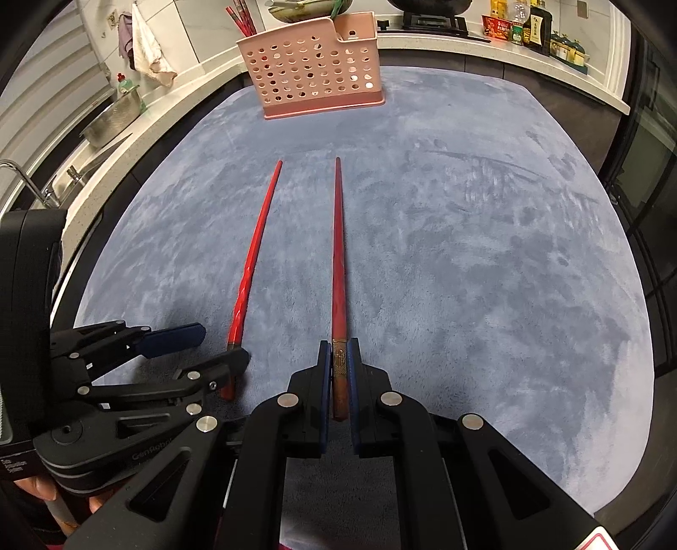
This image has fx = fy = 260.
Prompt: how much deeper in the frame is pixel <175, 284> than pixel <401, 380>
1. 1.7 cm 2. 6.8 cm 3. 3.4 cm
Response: 2. 6.8 cm

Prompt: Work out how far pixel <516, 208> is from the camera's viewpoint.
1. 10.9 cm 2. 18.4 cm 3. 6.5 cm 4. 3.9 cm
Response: 2. 18.4 cm

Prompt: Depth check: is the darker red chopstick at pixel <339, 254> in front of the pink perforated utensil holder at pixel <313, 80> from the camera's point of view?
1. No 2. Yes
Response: 2. Yes

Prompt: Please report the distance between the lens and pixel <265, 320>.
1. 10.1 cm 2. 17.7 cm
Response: 2. 17.7 cm

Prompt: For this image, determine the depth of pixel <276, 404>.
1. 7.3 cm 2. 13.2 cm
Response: 1. 7.3 cm

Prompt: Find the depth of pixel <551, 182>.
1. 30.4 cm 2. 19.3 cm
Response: 2. 19.3 cm

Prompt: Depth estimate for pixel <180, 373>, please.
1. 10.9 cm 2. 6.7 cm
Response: 1. 10.9 cm

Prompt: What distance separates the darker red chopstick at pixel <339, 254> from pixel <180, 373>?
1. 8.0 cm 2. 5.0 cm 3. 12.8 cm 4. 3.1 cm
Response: 3. 12.8 cm

